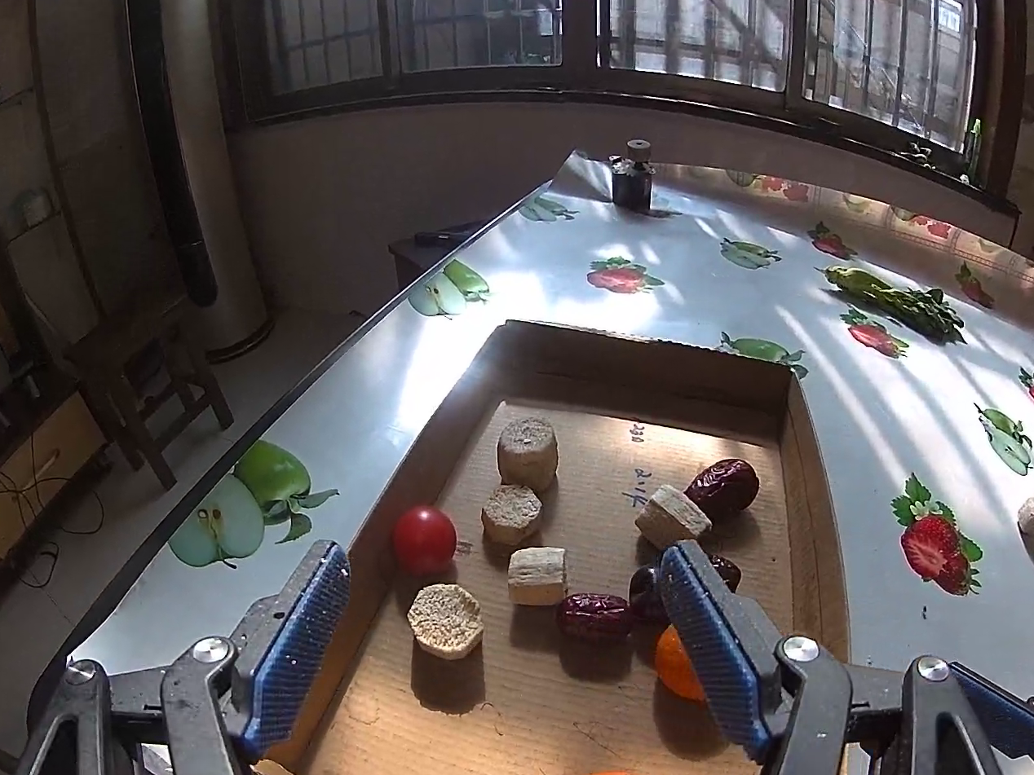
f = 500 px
[INFO] width of the red tomato (cm): 2.9
[INFO] the red tomato or the shallow cardboard tray nearer camera: shallow cardboard tray
